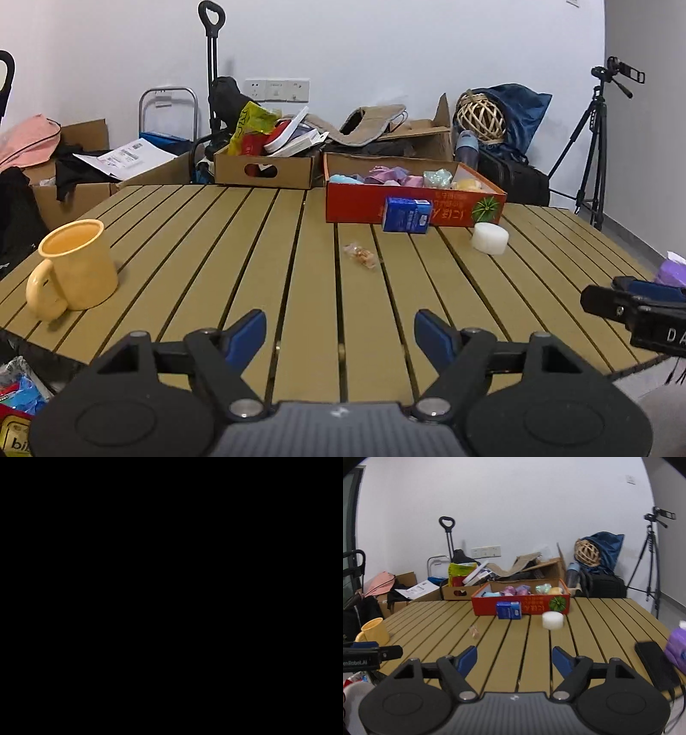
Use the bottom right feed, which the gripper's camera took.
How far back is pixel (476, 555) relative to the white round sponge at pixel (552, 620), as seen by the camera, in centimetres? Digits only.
82.2
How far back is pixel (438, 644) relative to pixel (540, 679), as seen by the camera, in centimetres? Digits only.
12.6
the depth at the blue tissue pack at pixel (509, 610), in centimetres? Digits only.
48.6
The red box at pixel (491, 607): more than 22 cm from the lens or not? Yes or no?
yes
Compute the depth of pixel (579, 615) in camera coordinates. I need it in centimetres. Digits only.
48.7
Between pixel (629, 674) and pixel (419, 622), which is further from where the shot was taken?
pixel (419, 622)
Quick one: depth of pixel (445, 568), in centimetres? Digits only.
132.3
